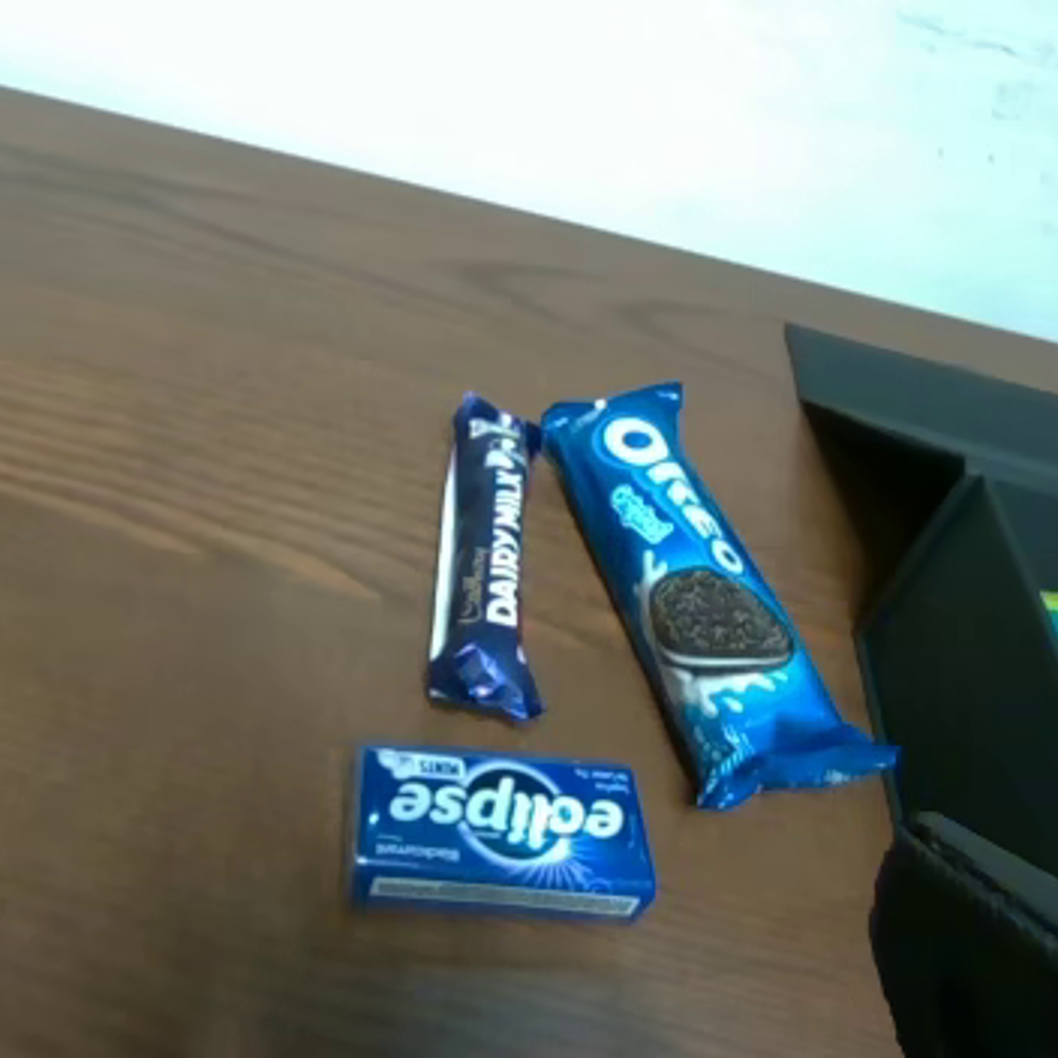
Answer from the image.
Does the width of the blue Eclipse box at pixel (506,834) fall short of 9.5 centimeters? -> yes
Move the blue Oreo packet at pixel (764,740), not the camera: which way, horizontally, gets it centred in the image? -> left
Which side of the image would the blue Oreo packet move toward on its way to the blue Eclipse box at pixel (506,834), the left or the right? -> left
